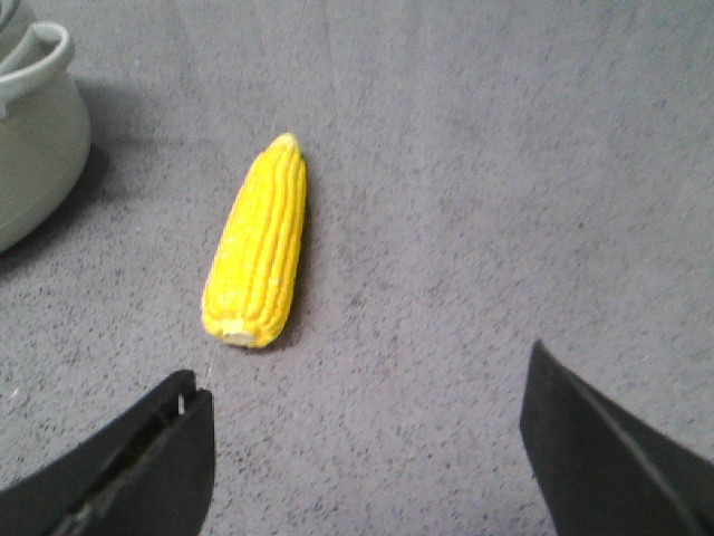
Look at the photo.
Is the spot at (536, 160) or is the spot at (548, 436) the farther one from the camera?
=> spot at (536, 160)
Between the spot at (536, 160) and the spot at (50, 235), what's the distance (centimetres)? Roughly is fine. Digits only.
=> 37
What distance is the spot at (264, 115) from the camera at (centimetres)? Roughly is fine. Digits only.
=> 49
